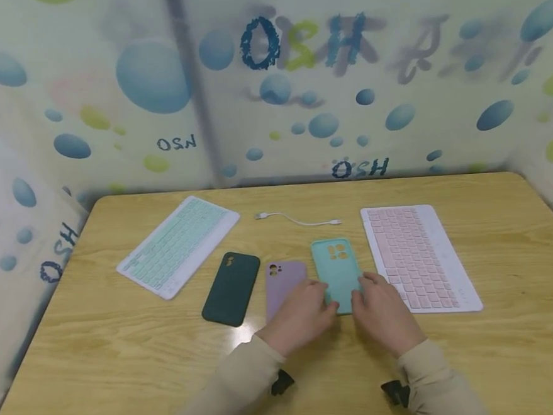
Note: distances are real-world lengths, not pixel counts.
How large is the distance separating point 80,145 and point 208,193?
28.6 centimetres

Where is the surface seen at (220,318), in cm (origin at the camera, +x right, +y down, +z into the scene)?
(-9.6, 21.0, 49.9)

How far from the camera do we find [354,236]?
612 millimetres

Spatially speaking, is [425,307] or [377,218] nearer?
[425,307]

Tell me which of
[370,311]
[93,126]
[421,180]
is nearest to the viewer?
[370,311]

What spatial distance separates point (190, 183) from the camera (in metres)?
0.70

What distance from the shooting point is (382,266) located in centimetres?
56.3

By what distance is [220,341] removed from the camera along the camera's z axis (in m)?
0.48

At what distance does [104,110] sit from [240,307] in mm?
460

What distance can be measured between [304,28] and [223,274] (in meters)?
0.48

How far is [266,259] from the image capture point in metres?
0.58

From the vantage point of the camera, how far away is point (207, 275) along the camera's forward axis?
0.56 m

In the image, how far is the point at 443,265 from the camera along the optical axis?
1.835 ft

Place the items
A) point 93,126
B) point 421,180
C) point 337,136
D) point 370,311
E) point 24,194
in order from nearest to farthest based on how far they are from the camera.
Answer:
point 370,311 → point 24,194 → point 93,126 → point 337,136 → point 421,180

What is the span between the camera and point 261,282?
21.46 inches

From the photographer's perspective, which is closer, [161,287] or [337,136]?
[161,287]

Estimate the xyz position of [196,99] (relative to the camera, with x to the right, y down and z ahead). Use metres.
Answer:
(-0.145, -0.217, 0.537)

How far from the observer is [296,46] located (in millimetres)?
500

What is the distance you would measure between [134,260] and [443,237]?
1.985ft

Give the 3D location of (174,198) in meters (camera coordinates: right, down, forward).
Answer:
(-0.247, -0.023, 0.703)

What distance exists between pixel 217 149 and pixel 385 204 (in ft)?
1.27

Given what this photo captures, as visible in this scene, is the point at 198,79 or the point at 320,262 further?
the point at 320,262

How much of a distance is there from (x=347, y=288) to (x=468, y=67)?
479 mm
